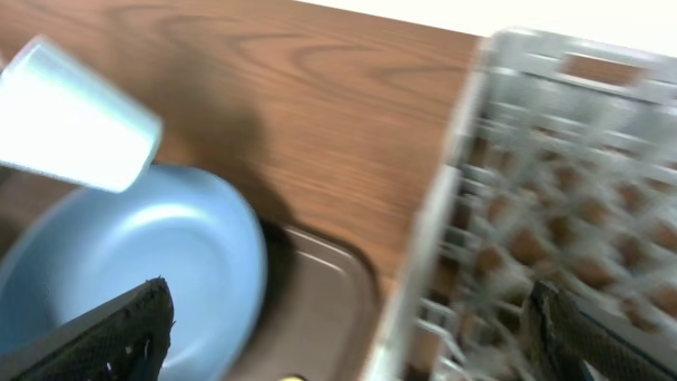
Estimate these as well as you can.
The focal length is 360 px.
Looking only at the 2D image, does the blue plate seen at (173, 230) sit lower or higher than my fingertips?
higher
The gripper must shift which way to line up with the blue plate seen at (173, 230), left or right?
left
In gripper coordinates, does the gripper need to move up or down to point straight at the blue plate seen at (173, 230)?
down
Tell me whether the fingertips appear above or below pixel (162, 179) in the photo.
below
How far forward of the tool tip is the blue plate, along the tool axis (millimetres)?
206
